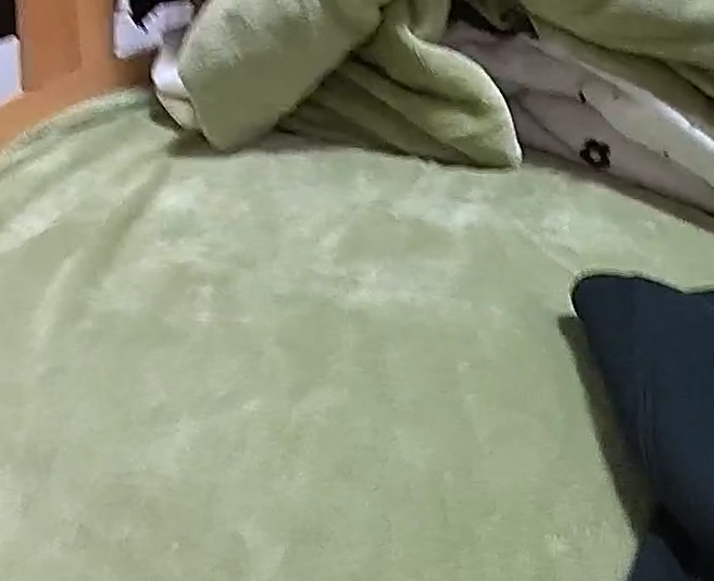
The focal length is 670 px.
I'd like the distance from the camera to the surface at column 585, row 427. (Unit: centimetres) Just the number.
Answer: 24.6
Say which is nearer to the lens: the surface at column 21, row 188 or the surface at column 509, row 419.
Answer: surface at column 509, row 419
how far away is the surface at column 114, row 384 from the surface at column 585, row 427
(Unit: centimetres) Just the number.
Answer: 19.3
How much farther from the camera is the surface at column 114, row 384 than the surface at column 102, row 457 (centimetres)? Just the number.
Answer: 3.6
